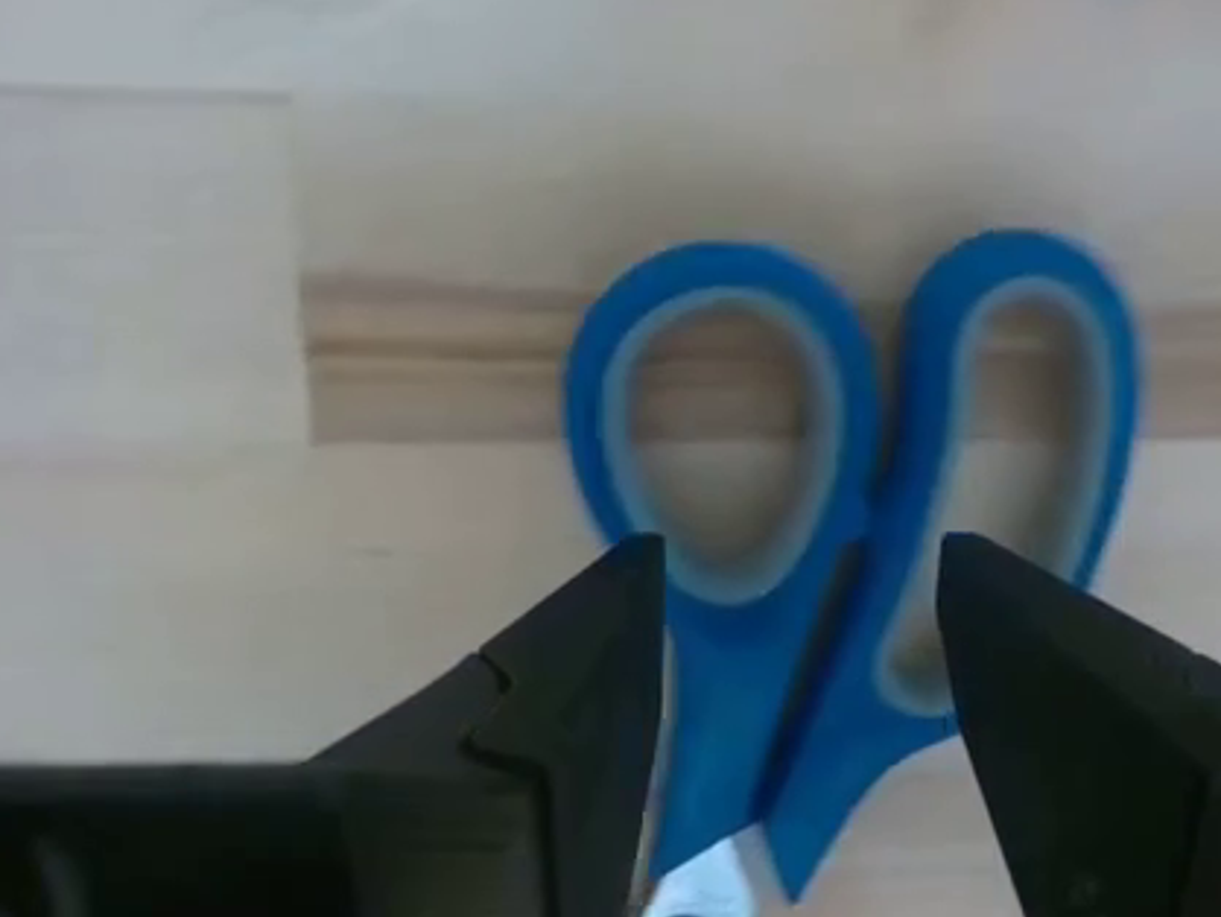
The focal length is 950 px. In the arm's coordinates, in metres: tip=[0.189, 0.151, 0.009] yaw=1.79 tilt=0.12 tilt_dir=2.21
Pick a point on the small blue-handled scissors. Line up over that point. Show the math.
Small blue-handled scissors: at (848, 503)
Where the gripper would land: (775, 492)
Offset right in the image ≈ 0.009 m
Offset up in the image ≈ 0.000 m
Image right, in the arm's axes = (cos(yaw), sin(yaw)) = (cos(1.79), sin(1.79)) = (-0.217, 0.976)
Image up, in the arm's axes = (-sin(yaw), cos(yaw)) = (-0.976, -0.217)
Move = offset right × image right + offset up × image up = 0.009 × (-0.217, 0.976) + 0.000 × (-0.976, -0.217) = (-0.002, 0.009) m
New position = tip + move = (0.189, 0.151) + (-0.002, 0.009) = (0.187, 0.160) m
Length of the move = √((-0.002)² + 0.009²) = 0.009 m
Lined up to begin with (within 0.02 m)? 0.009 < 0.02, so yes
